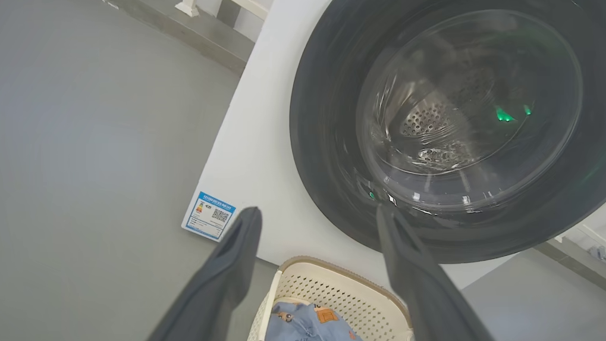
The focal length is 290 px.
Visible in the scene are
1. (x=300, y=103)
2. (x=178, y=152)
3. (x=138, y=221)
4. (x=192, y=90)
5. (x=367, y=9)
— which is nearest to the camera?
(x=367, y=9)

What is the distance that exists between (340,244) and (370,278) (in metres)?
0.120

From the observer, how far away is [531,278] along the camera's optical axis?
1171mm

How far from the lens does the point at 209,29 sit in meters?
0.975

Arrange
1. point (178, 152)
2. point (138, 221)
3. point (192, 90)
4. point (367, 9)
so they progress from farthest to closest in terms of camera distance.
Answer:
1. point (192, 90)
2. point (178, 152)
3. point (138, 221)
4. point (367, 9)

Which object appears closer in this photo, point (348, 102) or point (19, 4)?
point (348, 102)

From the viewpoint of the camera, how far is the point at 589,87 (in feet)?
1.057

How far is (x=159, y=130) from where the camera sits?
29.35 inches

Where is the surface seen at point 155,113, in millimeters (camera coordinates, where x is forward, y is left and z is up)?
(776, 372, 144)

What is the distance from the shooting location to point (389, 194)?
476 mm

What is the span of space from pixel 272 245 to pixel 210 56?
2.452 ft

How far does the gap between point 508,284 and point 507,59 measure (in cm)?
103.3

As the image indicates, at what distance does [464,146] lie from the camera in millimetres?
460

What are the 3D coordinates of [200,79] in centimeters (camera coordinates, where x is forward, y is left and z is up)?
(97.4, 33.0, 29.2)

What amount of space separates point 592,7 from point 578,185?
23.7cm

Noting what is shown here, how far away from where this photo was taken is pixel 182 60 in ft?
3.305

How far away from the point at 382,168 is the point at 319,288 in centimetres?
25.4

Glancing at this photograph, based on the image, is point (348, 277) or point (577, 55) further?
point (348, 277)

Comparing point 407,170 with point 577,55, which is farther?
point 407,170

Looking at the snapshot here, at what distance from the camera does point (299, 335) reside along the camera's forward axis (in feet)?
1.597

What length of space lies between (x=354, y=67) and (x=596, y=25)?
0.868 ft

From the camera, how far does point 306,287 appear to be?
1.821 ft

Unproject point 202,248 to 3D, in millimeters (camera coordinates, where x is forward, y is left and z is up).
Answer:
(585, 190, -148)
